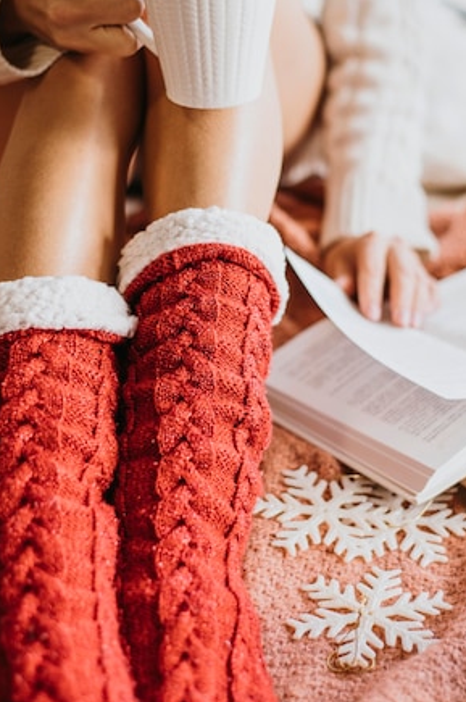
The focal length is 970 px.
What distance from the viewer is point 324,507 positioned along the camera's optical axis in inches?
30.1

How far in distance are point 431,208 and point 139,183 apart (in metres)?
0.36

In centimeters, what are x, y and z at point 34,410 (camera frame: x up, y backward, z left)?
(-4, -59, 12)

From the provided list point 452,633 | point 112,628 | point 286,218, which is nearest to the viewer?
point 112,628

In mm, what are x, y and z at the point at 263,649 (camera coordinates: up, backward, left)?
(-200, -662, -21)

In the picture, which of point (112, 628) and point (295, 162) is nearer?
point (112, 628)

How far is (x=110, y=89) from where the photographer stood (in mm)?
737

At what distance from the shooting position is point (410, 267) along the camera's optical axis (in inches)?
36.3

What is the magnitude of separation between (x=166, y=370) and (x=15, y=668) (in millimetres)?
209

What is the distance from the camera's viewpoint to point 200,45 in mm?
619

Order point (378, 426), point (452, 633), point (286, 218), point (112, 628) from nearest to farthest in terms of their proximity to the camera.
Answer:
point (112, 628), point (452, 633), point (378, 426), point (286, 218)

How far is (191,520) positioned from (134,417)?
87 mm

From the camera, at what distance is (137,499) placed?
1.99 feet

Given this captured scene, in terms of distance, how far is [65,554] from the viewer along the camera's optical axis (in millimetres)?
545

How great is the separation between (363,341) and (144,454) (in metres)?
0.25

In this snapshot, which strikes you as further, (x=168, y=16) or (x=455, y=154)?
(x=455, y=154)

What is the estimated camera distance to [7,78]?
77cm

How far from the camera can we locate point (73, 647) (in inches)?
20.1

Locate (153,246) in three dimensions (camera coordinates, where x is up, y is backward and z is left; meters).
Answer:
(0.07, -0.66, 0.05)

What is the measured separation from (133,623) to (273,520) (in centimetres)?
22

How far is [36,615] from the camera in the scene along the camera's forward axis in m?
0.52

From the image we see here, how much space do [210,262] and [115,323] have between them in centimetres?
8

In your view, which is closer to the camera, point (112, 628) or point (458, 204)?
point (112, 628)
